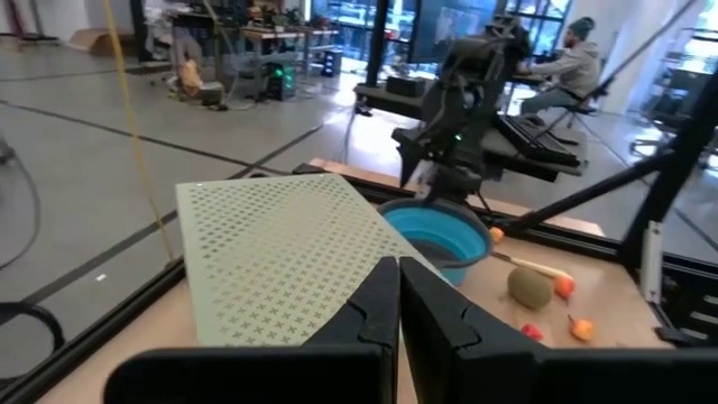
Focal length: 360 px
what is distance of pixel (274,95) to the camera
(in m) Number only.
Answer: 5.12
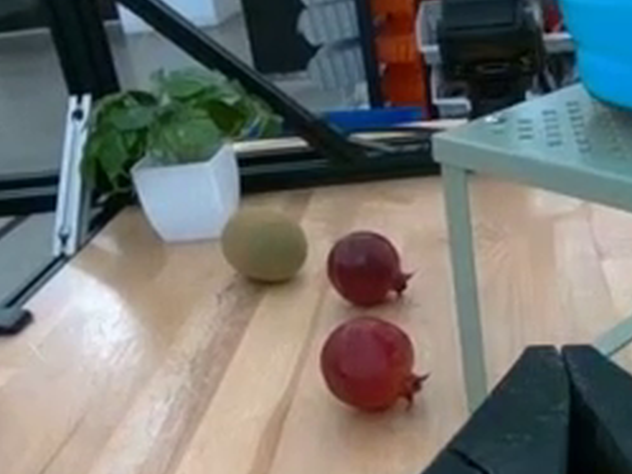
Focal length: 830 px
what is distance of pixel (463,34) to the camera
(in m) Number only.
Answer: 0.70
